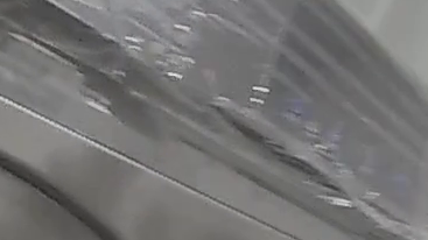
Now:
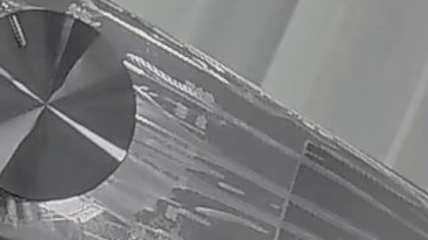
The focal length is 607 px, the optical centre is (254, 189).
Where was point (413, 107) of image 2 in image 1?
[373, 23]
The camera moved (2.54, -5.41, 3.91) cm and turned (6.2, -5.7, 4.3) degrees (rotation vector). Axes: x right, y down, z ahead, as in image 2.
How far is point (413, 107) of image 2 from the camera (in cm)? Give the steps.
In image 1: (373, 23)
Lens distortion: too large to triangulate
Estimated depth ≈ 85.7 cm
